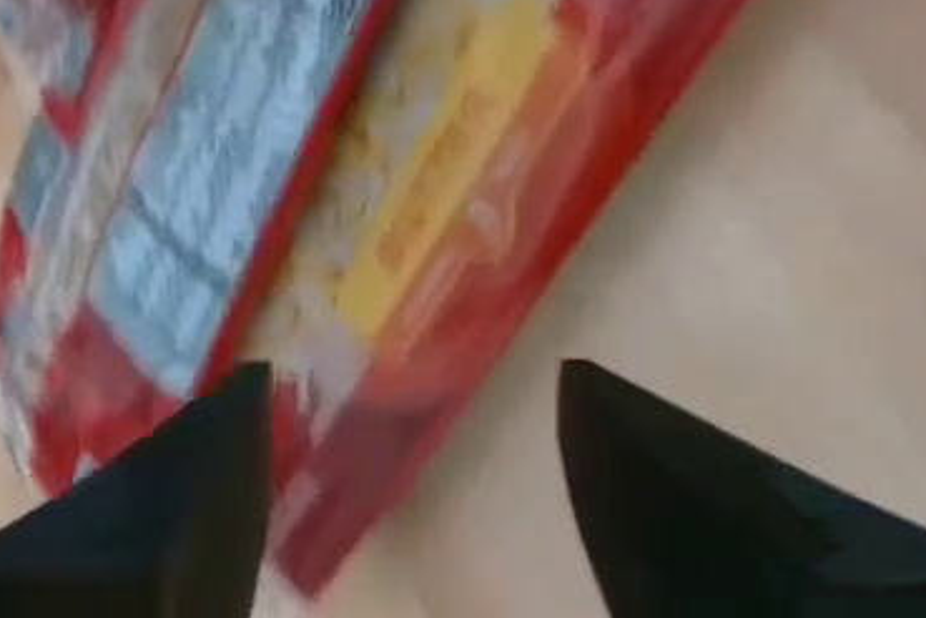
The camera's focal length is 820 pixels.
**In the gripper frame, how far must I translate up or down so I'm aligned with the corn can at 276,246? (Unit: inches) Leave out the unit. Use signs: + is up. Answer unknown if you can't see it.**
unknown

**Operator question: how far should I jog the arm left/right and up/down to center on the bag at 279,172? (Unit: inches) Leave out the unit. Count right and up as positive. Answer unknown if you can't see it.**
[-0.9, 0.7]

